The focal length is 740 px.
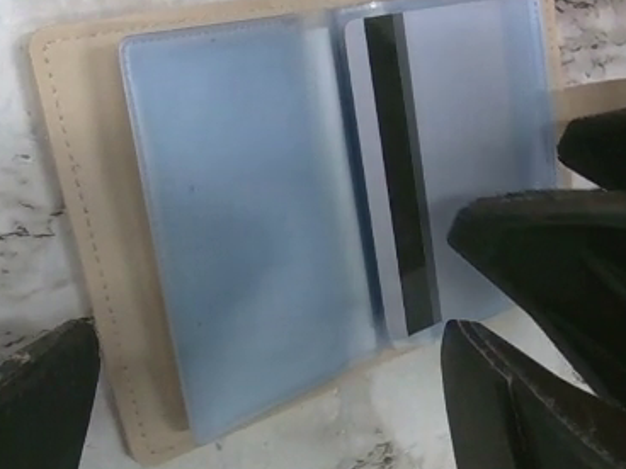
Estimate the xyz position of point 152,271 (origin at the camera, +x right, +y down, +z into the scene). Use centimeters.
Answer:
(-3.8, 0.9, 17.5)

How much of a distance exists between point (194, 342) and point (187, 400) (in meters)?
0.014

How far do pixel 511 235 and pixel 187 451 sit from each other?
0.315 ft

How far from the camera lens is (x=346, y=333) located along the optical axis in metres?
0.201

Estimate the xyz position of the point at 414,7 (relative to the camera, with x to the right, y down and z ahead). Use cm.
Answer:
(2.7, -6.1, 19.8)

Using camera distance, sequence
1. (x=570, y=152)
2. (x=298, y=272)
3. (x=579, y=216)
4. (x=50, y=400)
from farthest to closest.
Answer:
(x=570, y=152)
(x=298, y=272)
(x=579, y=216)
(x=50, y=400)

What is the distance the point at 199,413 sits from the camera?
180 mm

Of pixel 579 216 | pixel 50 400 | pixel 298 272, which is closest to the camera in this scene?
pixel 50 400

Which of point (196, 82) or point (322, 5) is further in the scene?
point (322, 5)

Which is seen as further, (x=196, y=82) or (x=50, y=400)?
(x=196, y=82)

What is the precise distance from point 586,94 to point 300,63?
11.4cm

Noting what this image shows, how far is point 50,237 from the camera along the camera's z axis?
16.2 cm

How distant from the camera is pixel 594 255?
15.7 centimetres

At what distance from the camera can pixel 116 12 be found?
0.537ft

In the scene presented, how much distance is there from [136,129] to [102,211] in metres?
0.020

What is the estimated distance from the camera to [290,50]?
0.182 meters

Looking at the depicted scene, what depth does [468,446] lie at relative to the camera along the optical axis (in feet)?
0.419

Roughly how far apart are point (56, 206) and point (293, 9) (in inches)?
3.00

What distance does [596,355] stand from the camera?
0.165 meters

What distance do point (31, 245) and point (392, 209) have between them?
92 millimetres

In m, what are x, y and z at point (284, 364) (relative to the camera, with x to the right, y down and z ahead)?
(-0.007, 0.034, 0.192)

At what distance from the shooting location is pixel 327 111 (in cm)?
19.0

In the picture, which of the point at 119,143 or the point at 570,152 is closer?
the point at 119,143
